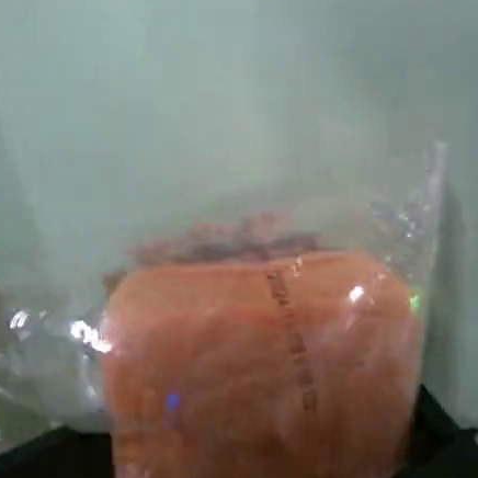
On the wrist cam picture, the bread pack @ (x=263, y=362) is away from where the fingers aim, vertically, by 1.0 inches up.
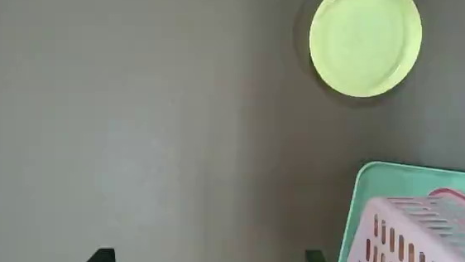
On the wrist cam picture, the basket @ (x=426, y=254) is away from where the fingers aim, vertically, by 2.7 inches down.
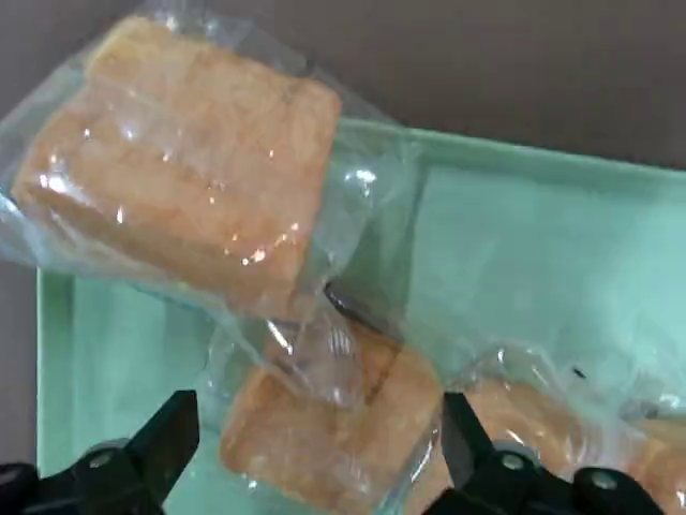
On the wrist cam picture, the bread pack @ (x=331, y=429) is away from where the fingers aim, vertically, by 0.6 inches down.
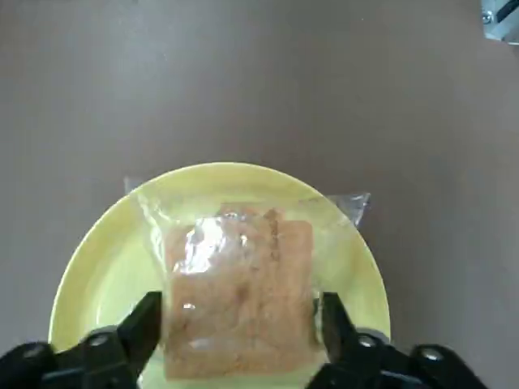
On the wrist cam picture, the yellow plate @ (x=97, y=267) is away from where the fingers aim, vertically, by 0.3 inches up.
